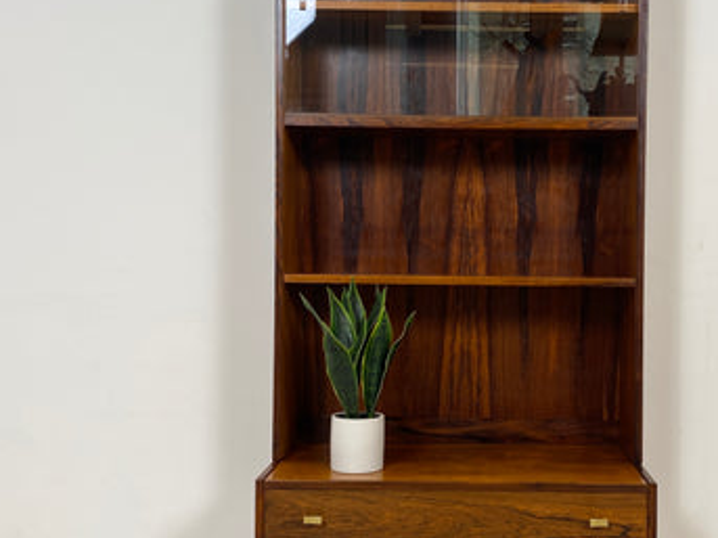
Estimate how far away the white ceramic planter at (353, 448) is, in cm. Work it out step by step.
Edges: (357, 417), (357, 475)
True size ≈ 11.8 cm
Size in pixels = 475 - 417 = 58 px
Focal length ≈ 930 px
Depth = focal length * true size / size in pixels = 930 * 11.8 / 58 = 189.2 cm
